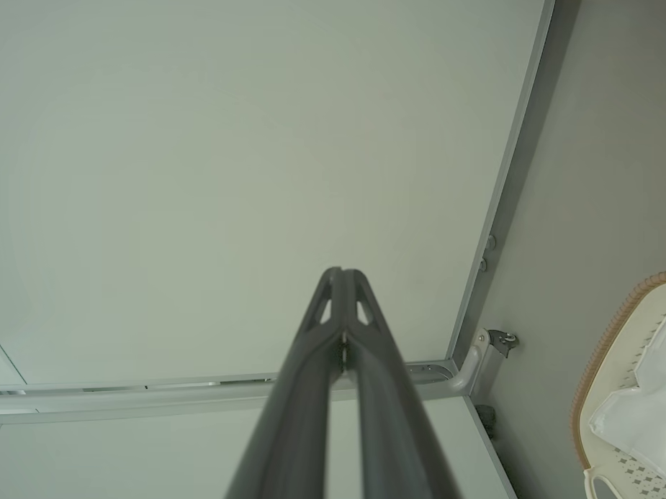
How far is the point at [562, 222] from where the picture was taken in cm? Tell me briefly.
Roughly 66.4 centimetres.

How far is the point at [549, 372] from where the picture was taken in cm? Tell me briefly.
Roughly 71.1 centimetres.

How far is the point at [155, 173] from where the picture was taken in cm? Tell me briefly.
Roughly 65.5 centimetres.

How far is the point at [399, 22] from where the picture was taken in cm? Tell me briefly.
Roughly 57.2 centimetres.

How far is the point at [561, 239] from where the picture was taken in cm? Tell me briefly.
Roughly 66.9 centimetres.

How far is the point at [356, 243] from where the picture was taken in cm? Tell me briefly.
Roughly 79.1 centimetres.

